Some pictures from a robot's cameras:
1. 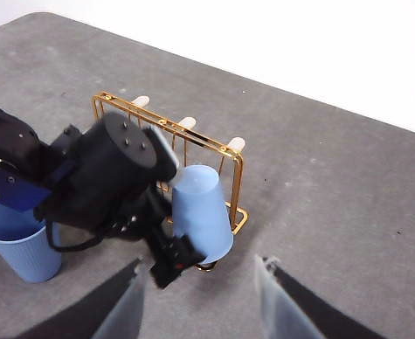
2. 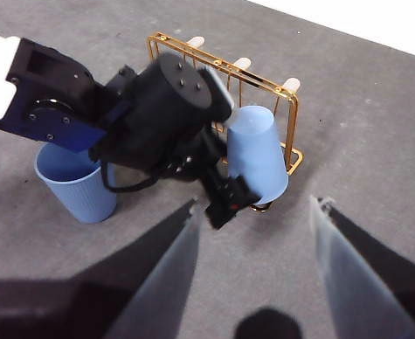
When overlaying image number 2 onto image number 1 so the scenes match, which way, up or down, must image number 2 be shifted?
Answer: Down.
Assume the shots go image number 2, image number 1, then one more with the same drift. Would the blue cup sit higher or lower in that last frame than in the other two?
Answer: Lower.
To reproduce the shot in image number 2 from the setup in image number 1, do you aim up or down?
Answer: Down.
